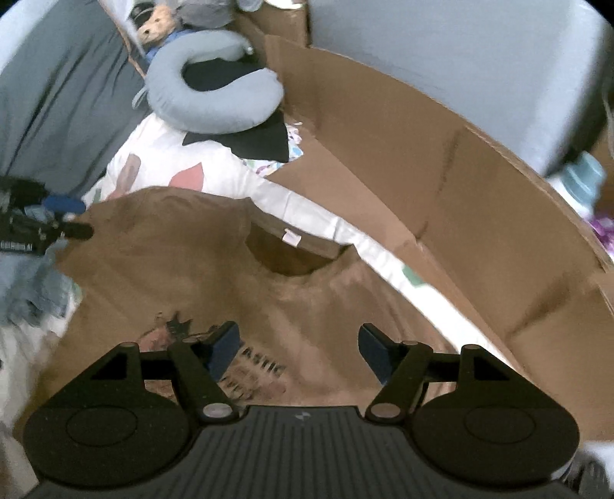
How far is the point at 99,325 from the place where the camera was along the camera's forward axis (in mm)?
364

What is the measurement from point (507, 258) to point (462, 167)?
0.384ft

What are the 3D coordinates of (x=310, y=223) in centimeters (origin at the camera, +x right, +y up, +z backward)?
(0.5, 5.9, -42.1)

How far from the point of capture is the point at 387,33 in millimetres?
269

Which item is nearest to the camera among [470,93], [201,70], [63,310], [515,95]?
[515,95]

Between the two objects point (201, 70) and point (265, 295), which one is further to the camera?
point (201, 70)

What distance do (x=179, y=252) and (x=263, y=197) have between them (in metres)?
0.159

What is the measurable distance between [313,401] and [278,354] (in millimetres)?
71

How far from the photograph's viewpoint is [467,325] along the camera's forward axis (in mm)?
336

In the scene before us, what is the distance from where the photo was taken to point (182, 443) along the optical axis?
0.044 meters

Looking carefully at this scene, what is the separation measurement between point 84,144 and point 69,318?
1.177 feet

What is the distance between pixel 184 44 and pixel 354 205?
486mm

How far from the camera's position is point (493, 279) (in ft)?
1.010

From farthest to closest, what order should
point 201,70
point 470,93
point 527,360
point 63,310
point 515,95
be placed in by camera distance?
point 201,70
point 63,310
point 527,360
point 470,93
point 515,95

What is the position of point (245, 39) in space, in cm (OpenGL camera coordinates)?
(-12.8, 46.9, -45.4)

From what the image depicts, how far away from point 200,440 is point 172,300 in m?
0.373

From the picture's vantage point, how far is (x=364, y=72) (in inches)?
12.71

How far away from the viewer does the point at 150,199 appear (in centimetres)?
43.4

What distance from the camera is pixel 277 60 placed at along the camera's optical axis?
44.5cm

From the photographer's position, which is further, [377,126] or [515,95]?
[377,126]

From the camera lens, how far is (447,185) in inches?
12.31

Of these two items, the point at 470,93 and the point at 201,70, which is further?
the point at 201,70

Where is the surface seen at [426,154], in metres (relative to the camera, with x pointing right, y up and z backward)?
(0.151, 0.137, -0.320)
